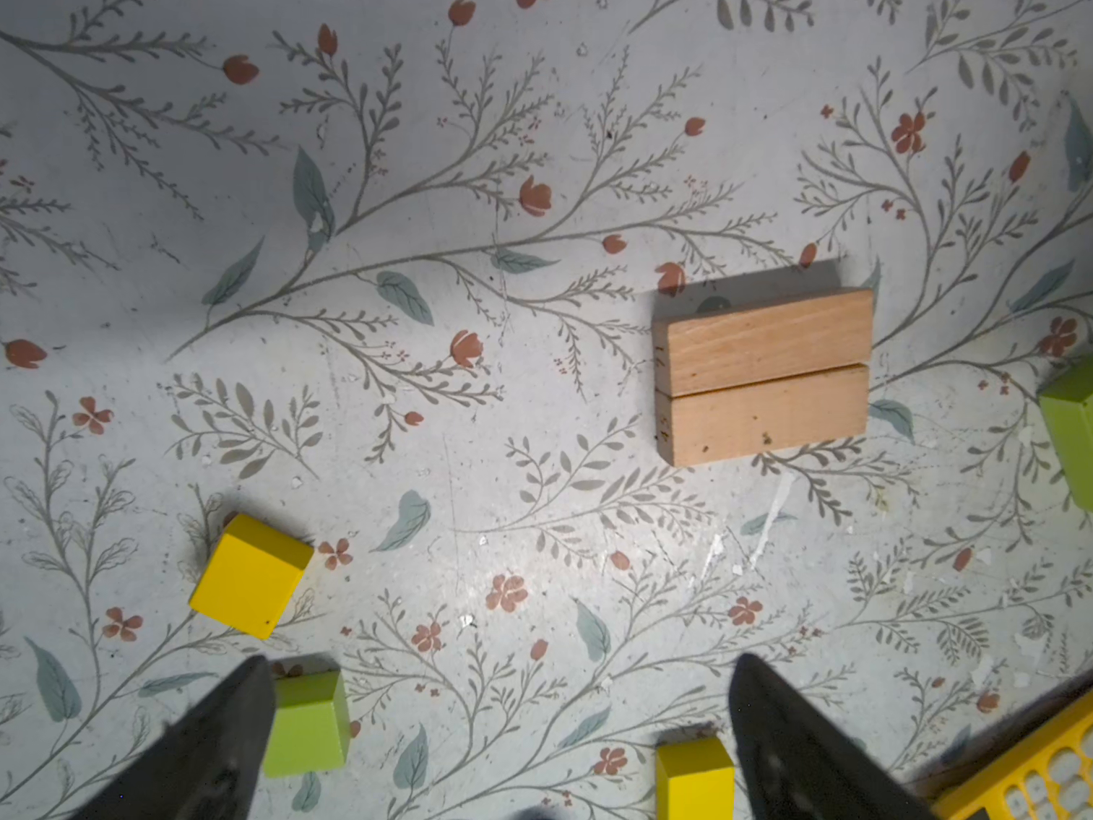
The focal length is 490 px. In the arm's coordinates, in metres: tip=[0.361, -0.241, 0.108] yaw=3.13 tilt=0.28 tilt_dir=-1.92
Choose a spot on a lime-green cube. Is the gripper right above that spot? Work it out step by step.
Lime-green cube: at (309, 738)
Going straight down, the gripper lands at: (471, 495)
Offset right in the picture ≈ -0.063 m
Offset up in the picture ≈ -0.084 m
Picture right, in the arm's axes = (cos(yaw), sin(yaw)) = (cos(3.13), sin(3.13)) = (-1.000, 0.012)
Picture up, in the arm's axes = (-sin(yaw), cos(yaw)) = (-0.012, -1.000)
Move = offset right × picture right + offset up × picture up = -0.063 × (-1.000, 0.012) + (-0.084) × (-0.012, -1.000) = (0.064, 0.083) m
Goal = tip + move = (0.361, -0.241) + (0.064, 0.083) = (0.425, -0.158) m
Length of the move = √(0.064² + 0.083²) = 0.105 m
Lined up (within 0.02 m)? 0.105 ≥ 0.02, so no
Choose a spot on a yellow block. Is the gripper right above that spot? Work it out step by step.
Yellow block: at (256, 566)
Going straight down, the gripper lands at: (471, 495)
Offset right in the picture ≈ -0.075 m
Offset up in the picture ≈ -0.016 m
Picture right, in the arm's axes = (cos(yaw), sin(yaw)) = (cos(3.13), sin(3.13)) = (-1.000, 0.012)
Picture up, in the arm's axes = (-sin(yaw), cos(yaw)) = (-0.012, -1.000)
Move = offset right × picture right + offset up × picture up = -0.075 × (-1.000, 0.012) + (-0.016) × (-0.012, -1.000) = (0.075, 0.015) m
Goal = tip + move = (0.361, -0.241) + (0.075, 0.015) = (0.436, -0.226) m
Length of the move = √(0.075² + 0.015²) = 0.076 m
Lined up (within 0.02 m)? 0.076 ≥ 0.02, so no
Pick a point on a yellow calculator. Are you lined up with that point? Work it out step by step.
Yellow calculator: at (1056, 786)
Going straight down, the gripper lands at: (471, 495)
Offset right in the picture ≈ 0.277 m
Offset up in the picture ≈ -0.142 m
Picture right, in the arm's axes = (cos(yaw), sin(yaw)) = (cos(3.13), sin(3.13)) = (-1.000, 0.012)
Picture up, in the arm's axes = (-sin(yaw), cos(yaw)) = (-0.012, -1.000)
Move = offset right × picture right + offset up × picture up = 0.277 × (-1.000, 0.012) + (-0.142) × (-0.012, -1.000) = (-0.275, 0.145) m
Goal = tip + move = (0.361, -0.241) + (-0.275, 0.145) = (0.086, -0.096) m
Length of the move = √((-0.275)² + 0.145²) = 0.311 m
Lined up (within 0.02 m)? 0.311 ≥ 0.02, so no
